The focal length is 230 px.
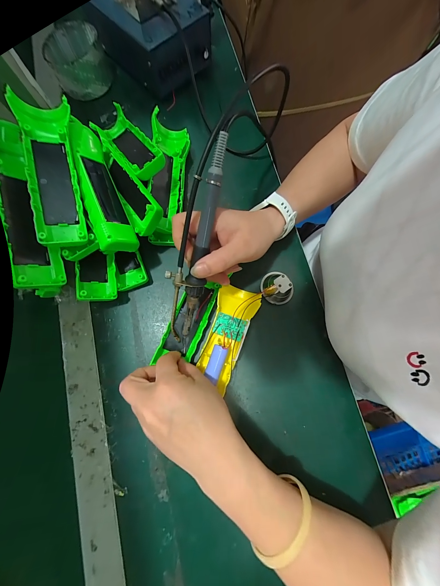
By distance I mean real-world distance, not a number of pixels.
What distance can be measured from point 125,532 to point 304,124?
3.065ft

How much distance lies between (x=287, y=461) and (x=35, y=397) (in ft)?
1.766

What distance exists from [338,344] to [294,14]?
1.988ft

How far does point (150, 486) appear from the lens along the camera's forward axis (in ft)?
0.846

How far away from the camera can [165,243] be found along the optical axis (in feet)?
1.006

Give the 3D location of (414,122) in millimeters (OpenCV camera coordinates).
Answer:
(165, -145, 193)

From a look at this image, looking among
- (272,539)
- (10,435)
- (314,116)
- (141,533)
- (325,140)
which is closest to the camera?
(272,539)

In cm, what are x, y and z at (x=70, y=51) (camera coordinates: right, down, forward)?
(-23.8, -38.5, 36.3)

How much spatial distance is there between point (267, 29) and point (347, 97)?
34.6 cm

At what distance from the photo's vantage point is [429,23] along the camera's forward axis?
544 mm

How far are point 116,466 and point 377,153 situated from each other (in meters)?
0.469

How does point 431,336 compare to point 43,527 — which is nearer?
point 431,336

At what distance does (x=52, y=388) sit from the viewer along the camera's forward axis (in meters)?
0.528

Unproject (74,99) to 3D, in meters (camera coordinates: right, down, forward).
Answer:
(-0.236, -0.315, 0.371)

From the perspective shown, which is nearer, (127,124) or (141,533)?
(141,533)

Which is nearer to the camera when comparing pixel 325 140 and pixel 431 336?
pixel 431 336

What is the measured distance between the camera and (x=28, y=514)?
37.3cm

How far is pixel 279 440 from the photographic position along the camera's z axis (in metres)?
0.270

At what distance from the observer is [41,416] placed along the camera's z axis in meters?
0.487

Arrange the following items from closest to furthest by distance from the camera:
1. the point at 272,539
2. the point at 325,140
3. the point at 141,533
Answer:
the point at 272,539
the point at 141,533
the point at 325,140

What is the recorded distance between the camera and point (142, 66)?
1.090ft

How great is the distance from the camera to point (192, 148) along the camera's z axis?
349 mm

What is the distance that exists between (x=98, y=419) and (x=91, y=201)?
25.1cm
